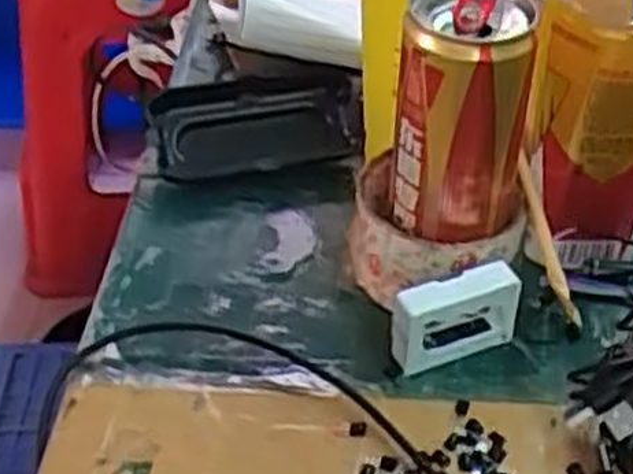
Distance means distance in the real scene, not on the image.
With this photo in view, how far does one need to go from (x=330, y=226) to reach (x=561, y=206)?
0.394ft

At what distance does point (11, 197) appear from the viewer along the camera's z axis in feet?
5.285

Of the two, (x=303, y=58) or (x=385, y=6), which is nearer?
(x=385, y=6)

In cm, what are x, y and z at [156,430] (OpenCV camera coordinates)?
(-6.4, 7.9, 43.6)

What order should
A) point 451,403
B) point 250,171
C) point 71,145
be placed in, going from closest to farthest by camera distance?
point 451,403 → point 250,171 → point 71,145

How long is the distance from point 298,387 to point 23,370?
2.178ft

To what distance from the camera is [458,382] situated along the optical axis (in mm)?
456

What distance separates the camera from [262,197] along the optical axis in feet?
1.805

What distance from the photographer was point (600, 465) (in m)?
0.409

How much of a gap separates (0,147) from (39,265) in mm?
360

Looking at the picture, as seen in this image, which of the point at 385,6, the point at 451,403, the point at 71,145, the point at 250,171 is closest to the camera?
the point at 451,403

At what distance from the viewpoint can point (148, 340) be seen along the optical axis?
469mm

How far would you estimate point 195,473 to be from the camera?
0.418 metres

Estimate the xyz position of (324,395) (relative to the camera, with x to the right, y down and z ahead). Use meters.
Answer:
(0.004, 0.068, 0.447)

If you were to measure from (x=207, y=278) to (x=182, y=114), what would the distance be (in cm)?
10.3

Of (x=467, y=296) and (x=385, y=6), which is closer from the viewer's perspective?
(x=467, y=296)

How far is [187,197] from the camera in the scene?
55.3cm

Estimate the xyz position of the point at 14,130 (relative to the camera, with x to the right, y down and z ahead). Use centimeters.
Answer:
(-50.1, -17.9, 181.1)

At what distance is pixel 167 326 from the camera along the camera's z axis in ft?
1.547

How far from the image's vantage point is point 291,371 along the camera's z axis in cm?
45.3

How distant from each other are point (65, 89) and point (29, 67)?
5.7 cm

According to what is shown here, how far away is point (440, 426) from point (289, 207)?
0.164 m
